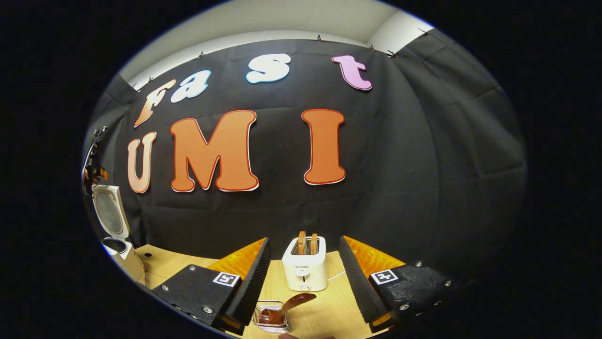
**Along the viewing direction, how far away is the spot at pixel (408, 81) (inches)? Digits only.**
23.4

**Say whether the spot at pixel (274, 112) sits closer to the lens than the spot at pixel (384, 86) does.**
Yes.

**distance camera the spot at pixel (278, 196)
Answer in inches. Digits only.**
20.4

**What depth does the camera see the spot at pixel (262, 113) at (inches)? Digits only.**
19.5

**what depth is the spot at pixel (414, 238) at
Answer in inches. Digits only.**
16.9

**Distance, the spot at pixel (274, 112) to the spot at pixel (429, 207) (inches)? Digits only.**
28.9

